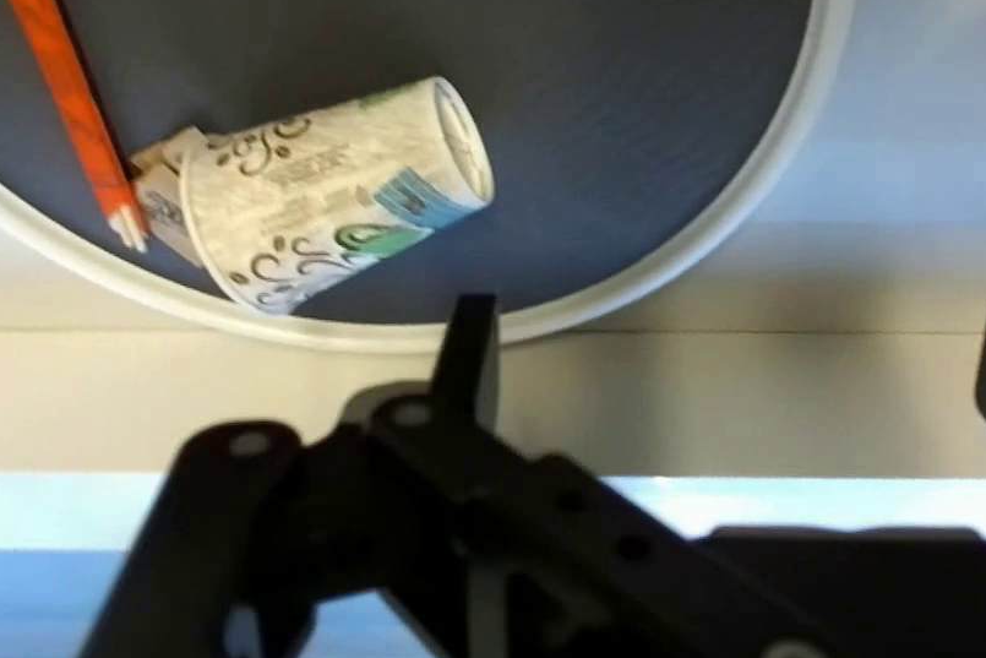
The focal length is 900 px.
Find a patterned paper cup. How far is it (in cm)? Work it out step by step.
Position in the image: (325, 189)
Edge pixels: (198, 253), (465, 108)
Apparent size = sqrt((465 - 198)^2 + (253 - 108)^2) = 304 px
Real size: about 13.2 cm
Distance = focal length * real size / apparent size = 900 * 13.2 / 304 = 39.1 cm
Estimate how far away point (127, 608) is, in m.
0.082
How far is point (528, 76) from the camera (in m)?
0.409
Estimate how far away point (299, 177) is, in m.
0.370
